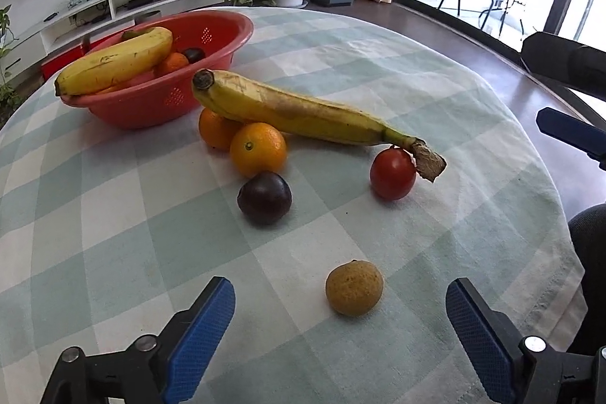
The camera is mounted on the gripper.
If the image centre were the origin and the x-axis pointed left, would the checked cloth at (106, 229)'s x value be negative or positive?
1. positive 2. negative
1. positive

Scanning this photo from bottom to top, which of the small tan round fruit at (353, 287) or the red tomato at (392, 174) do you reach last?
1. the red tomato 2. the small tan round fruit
1. the red tomato

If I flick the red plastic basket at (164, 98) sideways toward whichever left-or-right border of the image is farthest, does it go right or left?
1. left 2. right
2. right

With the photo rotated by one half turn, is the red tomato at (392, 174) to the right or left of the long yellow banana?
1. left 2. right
1. left

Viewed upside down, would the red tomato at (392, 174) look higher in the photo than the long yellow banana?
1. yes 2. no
1. yes

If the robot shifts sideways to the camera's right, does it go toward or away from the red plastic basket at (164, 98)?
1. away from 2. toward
1. away from

